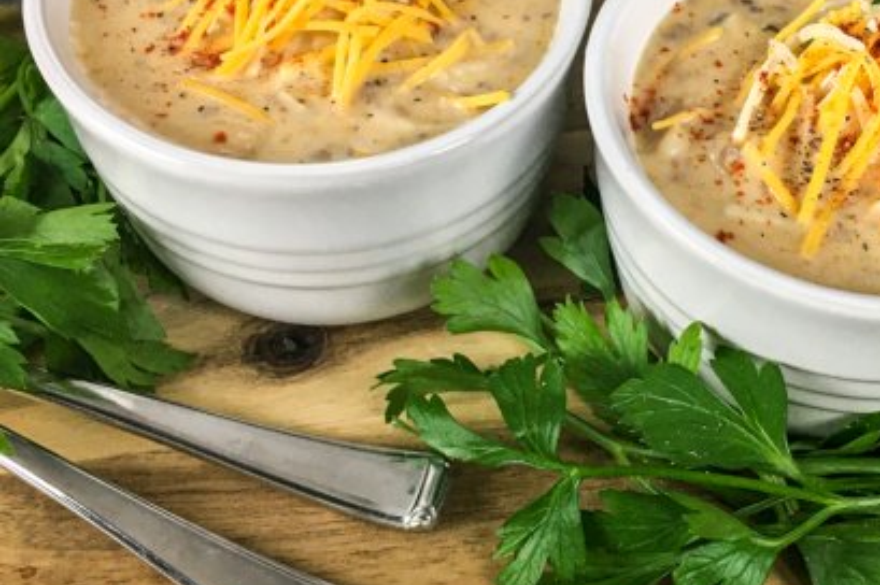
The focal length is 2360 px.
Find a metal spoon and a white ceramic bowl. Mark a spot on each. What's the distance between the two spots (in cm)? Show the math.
Metal spoon: pixel (272, 454), depth ≈ 46.3 cm
White ceramic bowl: pixel (338, 203), depth ≈ 45.5 cm
Difference in the image plane ≈ 5.1 cm
Depth difference = 46.3 - 45.5 = 0.8 cm
Total distance = sqrt(difference in the image plane^2 + depth difference^2) = sqrt(5.1^2 + 0.8^2) = 5.2 cm
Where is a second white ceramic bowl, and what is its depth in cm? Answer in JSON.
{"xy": [844, 321], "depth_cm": 43.1}
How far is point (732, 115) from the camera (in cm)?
47.6
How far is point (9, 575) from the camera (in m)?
0.451
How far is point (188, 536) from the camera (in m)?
0.448
